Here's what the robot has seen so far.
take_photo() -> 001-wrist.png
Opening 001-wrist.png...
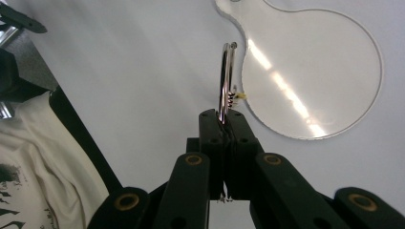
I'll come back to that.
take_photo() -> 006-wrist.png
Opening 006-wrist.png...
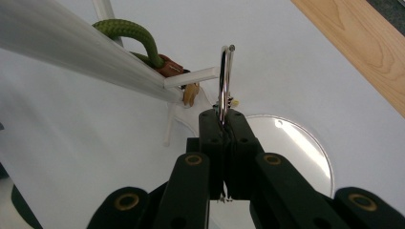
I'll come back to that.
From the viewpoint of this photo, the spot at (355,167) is 26 cm away.
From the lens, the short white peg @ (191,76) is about 14 cm away.
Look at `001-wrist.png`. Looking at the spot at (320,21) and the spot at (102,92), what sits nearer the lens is the spot at (320,21).
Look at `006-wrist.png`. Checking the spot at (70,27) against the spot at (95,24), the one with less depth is the spot at (70,27).
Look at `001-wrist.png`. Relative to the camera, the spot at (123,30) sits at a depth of 32 cm.
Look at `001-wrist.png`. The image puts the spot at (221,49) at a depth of 30 cm.
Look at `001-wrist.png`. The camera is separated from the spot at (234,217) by 30 cm.
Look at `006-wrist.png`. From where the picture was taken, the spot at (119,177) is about 31 cm away.
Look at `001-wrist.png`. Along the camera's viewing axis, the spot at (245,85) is 28 cm out.
